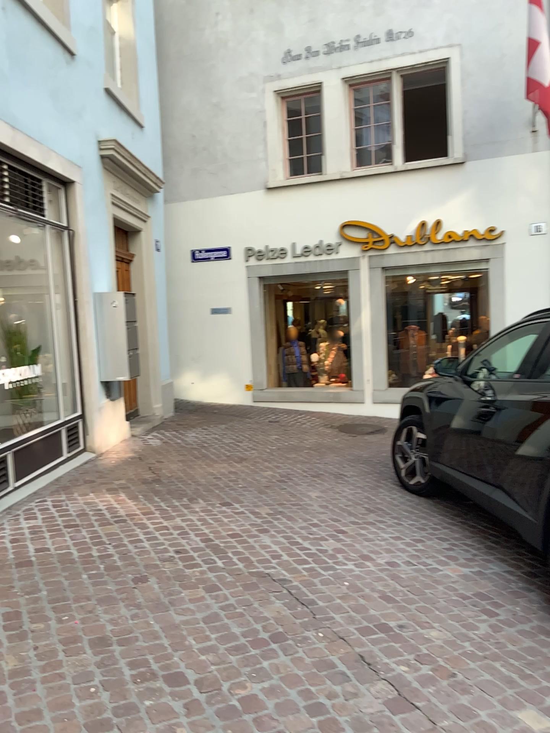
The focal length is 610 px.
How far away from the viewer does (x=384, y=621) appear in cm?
289

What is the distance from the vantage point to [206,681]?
232cm

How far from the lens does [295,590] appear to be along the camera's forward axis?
3.18 m

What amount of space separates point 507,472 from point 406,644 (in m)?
1.49

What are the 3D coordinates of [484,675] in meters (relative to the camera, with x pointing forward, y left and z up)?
(2.48, -0.85, -1.27)

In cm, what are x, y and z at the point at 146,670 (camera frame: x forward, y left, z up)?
(238, 51, -120)

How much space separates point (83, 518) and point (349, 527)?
1.84 m

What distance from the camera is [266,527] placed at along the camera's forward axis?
4.16m

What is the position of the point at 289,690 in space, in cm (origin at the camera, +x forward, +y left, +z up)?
(229, -5, -123)

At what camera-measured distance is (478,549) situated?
3996 millimetres

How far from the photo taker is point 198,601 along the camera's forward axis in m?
2.98

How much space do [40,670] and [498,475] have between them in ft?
9.19

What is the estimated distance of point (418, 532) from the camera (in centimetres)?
424

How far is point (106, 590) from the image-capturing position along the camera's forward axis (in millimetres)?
3059

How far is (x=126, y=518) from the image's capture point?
4.17 m
